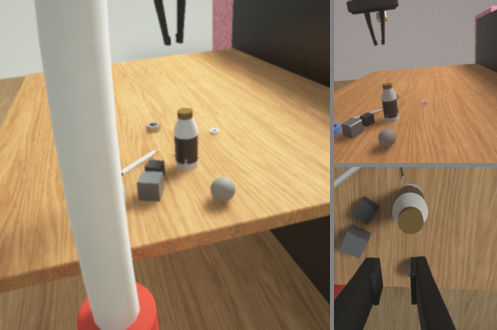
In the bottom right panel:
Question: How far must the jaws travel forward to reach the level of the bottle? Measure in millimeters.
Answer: 121 mm

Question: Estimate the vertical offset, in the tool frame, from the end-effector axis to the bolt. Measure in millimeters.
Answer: Up 29 mm

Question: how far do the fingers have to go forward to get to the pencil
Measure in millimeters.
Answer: 227 mm

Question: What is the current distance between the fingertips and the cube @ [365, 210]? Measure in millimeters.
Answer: 220 mm

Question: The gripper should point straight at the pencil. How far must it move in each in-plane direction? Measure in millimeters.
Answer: Left 87 mm; up 34 mm

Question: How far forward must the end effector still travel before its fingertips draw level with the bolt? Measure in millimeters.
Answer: 235 mm

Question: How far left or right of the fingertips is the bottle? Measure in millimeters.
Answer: Right 5 mm

